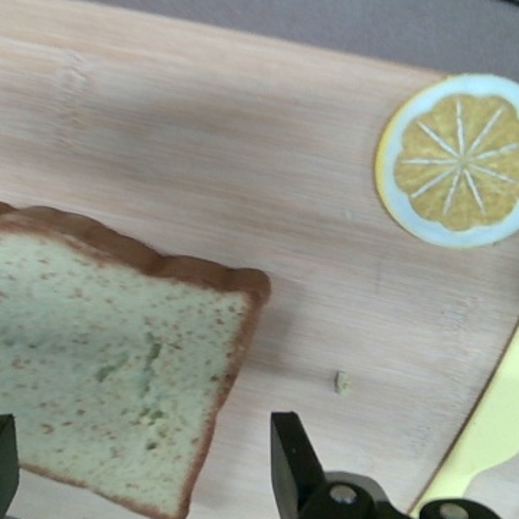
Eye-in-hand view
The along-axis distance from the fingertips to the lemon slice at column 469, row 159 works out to 3.1 centimetres.
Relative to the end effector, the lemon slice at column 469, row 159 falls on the right.
